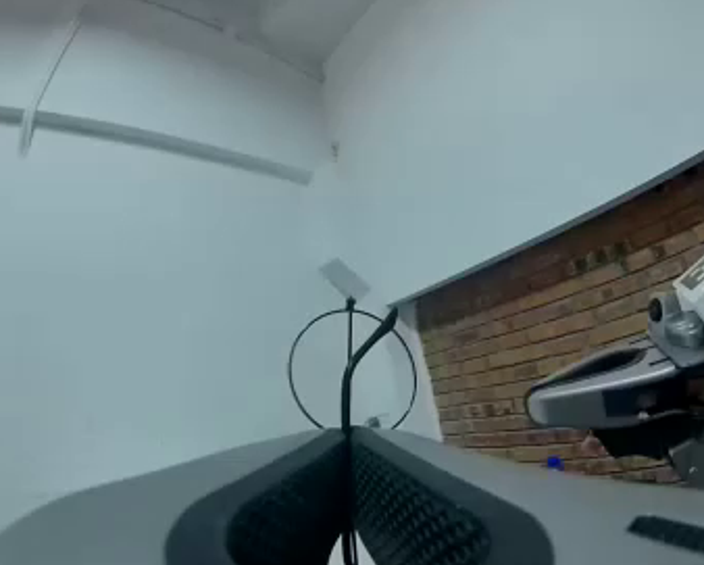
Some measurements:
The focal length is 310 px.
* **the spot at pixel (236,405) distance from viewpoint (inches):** 40.0
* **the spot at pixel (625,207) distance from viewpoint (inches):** 34.7
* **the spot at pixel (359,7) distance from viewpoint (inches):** 61.2
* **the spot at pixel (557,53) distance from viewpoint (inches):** 35.1
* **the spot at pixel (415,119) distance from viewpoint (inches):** 53.4
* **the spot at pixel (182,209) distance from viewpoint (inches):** 44.0
